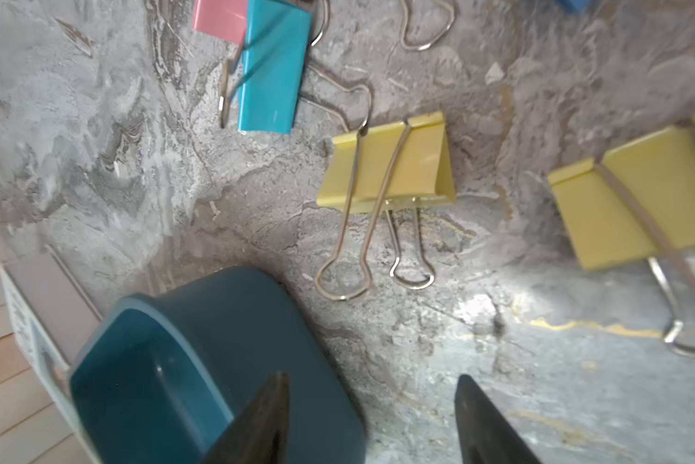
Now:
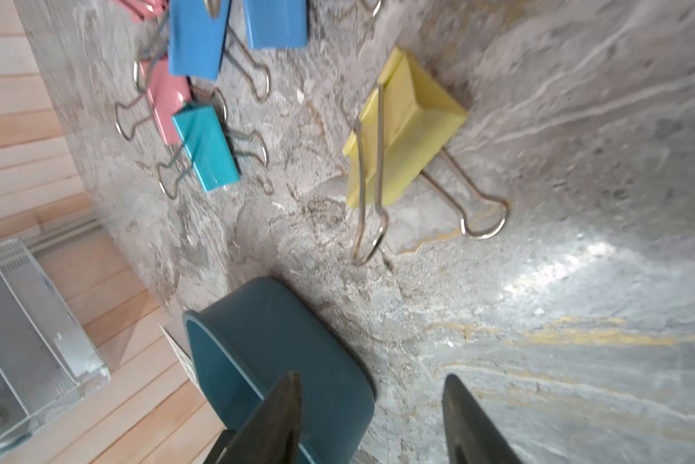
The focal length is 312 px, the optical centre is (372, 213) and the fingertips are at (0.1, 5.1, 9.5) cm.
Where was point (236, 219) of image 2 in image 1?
[237, 178]
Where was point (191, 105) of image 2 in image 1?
out of view
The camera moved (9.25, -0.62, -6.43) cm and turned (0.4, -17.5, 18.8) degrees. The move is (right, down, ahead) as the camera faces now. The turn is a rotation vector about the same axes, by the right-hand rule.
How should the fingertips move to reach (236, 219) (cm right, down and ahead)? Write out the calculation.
Same point in image 1: (237, 178)
Lens distortion: small
With the camera's turn undone = (237, 178) rotated by (-0.4, 17.5, -18.8) degrees = (335, 210)
Shift in x = 335 - 236 = 99 px
Pixels from centre = 335 - 372 = -37 px
Depth = (focal length * move right - pixels from centre * move ahead) / shift = (312 * 9.25 - (-37) * (-6.43)) / 99 = (2886 - 237.91) / 99 = 2648.09 / 99 = 26.7 cm
Right of the camera = (x - centre x) * depth / focal length = (236 - 372) * 26.7 / 312 = -11.6 cm
Down from the camera = (y - centre y) * depth / focal length = (219 - 213) * 26.7 / 312 = 0.5 cm
From the fingertips = (right, down, depth) - fingertips = (-11.6, 0.5, 26.7) - (0.1, 5.1, 9.5) = (-11.7, -4.6, 17.2) cm
Would closing now pinch that exact spot? no
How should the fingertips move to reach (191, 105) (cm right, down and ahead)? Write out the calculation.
Same point in image 1: out of view, so can't triangulate
Depth ≈ 21.2 cm
Right of the camera ≈ -12.3 cm
Down from the camera ≈ -6.8 cm
From the fingertips = (right, down, depth) - fingertips = (-12.3, -6.8, 21.2) - (0.1, 5.1, 9.5) = (-12.4, -11.9, 11.7) cm
Would closing now pinch that exact spot? no
